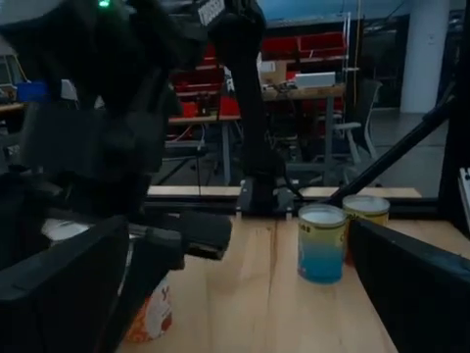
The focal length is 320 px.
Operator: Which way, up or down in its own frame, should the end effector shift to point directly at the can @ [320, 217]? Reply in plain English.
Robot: In the gripper frame, pointing straight at the can @ [320, 217] requires the gripper to move down.
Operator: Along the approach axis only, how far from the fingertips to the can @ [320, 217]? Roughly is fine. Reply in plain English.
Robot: Ignoring sideways offset, the can @ [320, 217] is ahead of the fingertips along the approach axis by 31 cm.
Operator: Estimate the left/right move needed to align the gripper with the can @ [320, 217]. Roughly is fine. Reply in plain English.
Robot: The left-right offset of the can @ [320, 217] with respect to the end effector is 14 cm right.
